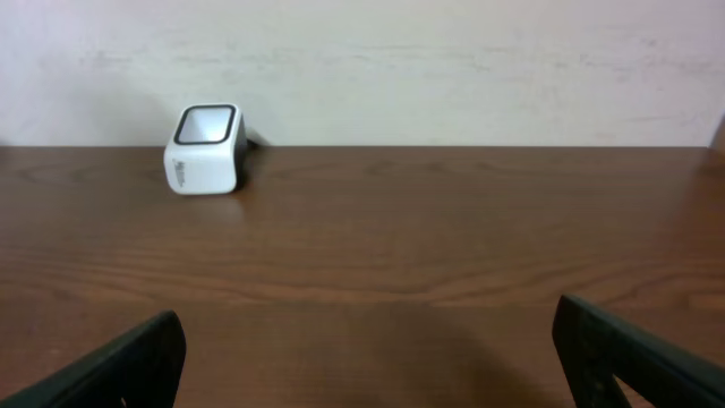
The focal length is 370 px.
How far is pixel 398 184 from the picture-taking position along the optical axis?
1.622 feet

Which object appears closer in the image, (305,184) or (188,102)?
(305,184)

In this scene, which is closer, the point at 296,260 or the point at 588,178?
the point at 296,260

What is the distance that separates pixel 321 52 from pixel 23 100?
49.3 cm

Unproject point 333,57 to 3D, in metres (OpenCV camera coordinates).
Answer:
(-0.037, -0.213, 0.538)

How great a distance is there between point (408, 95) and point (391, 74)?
0.137 feet

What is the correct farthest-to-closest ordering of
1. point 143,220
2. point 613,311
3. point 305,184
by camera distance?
1. point 305,184
2. point 143,220
3. point 613,311

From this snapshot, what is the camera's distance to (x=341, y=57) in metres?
0.537

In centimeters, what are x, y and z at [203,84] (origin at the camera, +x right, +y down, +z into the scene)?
(-24.0, -18.2, 56.4)

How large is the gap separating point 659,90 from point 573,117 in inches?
4.85

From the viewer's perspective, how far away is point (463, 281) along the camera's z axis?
336mm

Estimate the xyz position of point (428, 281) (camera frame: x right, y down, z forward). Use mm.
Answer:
(64, 72, 337)

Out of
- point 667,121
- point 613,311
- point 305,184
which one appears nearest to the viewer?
point 613,311

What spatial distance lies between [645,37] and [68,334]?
0.752m

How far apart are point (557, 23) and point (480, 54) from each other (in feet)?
0.356

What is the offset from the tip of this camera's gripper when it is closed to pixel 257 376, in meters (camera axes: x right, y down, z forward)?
(-0.072, 0.089, 0.165)

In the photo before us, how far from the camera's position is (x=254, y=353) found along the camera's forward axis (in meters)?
0.277

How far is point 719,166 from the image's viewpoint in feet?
1.734

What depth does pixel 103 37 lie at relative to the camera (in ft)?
1.753

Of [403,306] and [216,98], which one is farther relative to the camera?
[216,98]

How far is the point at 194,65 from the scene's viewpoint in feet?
1.803

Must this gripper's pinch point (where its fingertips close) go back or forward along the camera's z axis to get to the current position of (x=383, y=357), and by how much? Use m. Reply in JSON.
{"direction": "forward", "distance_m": 0.176}

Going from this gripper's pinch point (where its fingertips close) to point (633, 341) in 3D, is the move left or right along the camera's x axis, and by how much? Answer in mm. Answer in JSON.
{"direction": "right", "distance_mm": 52}

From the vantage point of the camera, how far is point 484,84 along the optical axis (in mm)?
550

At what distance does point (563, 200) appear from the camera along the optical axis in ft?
1.492

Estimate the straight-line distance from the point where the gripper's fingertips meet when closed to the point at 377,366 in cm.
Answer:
18.9

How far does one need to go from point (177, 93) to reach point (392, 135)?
346mm
